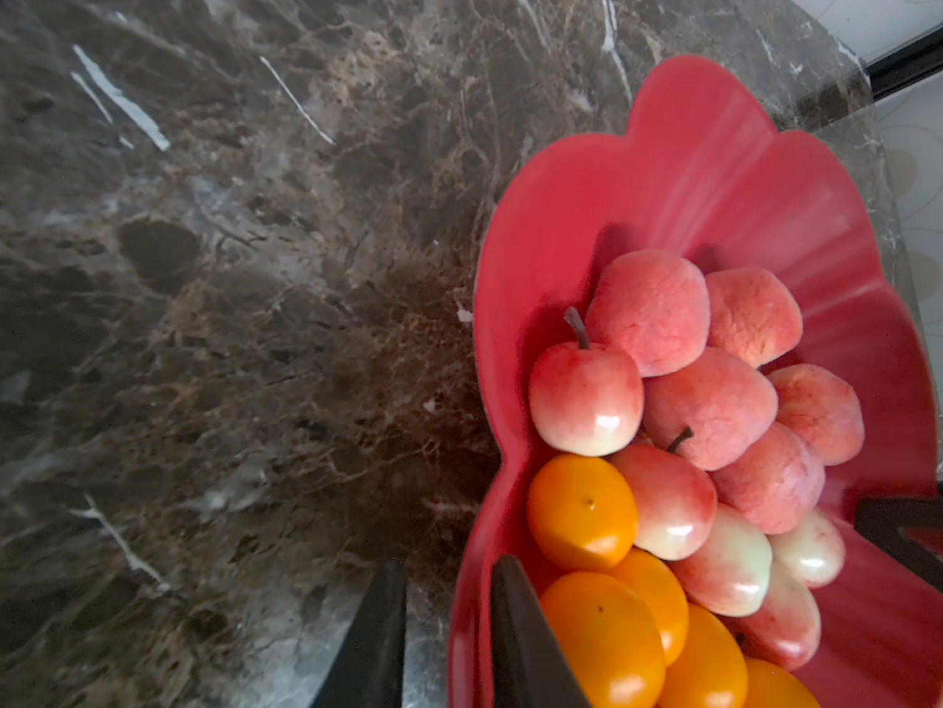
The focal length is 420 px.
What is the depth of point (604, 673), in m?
0.10
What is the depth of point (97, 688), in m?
0.09
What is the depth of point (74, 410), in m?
0.09
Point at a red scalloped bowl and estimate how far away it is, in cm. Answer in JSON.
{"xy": [708, 187], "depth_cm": 16.7}
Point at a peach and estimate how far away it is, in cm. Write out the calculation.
Position in the image: (649, 310)
Endpoints: (595, 291), (707, 334)
Apparent size = √((707 - 595)² + (334 - 291)²) = 120 px
True size ≈ 3.9 cm
Depth = focal length · true size / apparent size = 420 · 3.9 / 120 = 13.7 cm
